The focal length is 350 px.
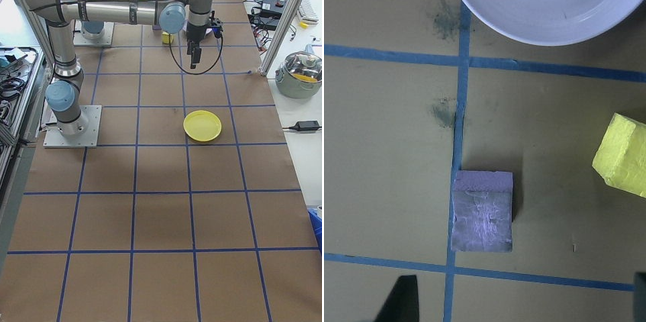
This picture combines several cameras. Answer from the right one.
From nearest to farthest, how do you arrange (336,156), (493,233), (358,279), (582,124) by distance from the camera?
1. (493,233)
2. (582,124)
3. (336,156)
4. (358,279)

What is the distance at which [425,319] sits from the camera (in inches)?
17.43

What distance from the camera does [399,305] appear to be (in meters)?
0.122

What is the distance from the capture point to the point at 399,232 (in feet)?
1.343

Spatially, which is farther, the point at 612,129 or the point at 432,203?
the point at 432,203

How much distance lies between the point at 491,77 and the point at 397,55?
96 millimetres

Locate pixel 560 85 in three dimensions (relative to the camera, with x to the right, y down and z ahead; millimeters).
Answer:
(75, -75, 347)

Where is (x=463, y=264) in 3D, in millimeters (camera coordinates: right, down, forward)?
(-24, 120, 416)

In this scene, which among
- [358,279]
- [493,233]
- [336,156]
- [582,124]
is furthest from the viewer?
[358,279]

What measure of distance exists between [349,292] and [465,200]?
8.76 inches

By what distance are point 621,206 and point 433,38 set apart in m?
0.264

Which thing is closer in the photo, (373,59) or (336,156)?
(373,59)

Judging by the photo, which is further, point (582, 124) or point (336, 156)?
point (336, 156)

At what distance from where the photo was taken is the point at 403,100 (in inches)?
14.33

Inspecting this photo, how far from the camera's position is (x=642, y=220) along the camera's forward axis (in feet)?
1.258

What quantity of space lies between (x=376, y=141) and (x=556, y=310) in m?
0.288

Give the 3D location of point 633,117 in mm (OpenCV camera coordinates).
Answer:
(150, -44, 351)

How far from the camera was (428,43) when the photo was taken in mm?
345

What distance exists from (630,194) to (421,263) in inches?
9.78

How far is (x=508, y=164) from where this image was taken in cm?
37.5

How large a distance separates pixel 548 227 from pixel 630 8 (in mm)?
234

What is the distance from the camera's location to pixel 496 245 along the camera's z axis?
0.338 m

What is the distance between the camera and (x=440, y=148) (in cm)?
37.6
